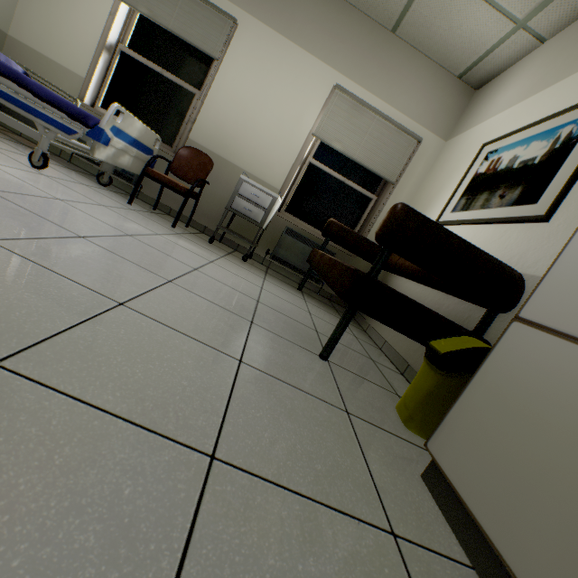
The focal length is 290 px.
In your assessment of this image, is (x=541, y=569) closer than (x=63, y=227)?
Yes

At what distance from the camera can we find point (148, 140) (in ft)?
9.84

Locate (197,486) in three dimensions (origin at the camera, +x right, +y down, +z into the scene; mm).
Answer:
(-185, 398, 583)

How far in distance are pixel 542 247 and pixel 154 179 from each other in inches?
132

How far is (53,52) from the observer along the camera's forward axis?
3.49 meters

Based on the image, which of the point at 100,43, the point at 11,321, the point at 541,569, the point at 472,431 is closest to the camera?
the point at 541,569

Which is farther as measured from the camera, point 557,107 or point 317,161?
point 317,161

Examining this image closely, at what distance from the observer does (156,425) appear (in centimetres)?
67

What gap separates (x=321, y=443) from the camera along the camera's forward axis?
0.92m

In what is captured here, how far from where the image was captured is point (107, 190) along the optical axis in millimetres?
3262

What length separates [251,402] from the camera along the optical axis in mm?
938

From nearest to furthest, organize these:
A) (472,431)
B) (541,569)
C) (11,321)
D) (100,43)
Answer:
(541,569) → (11,321) → (472,431) → (100,43)

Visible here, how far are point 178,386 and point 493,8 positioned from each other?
413 centimetres

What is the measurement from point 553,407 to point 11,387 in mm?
1221

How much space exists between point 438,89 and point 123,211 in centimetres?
405

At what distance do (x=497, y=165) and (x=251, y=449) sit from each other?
9.75 ft

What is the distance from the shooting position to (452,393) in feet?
4.25

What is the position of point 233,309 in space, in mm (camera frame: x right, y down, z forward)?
(-325, 119, 1690)

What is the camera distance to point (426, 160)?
3.88m

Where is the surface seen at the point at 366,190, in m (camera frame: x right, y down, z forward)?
(1.10, -1.40, 4.10)

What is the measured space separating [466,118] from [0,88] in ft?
15.3

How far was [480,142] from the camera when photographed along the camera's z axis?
2975 mm

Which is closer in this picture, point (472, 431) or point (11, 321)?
point (11, 321)
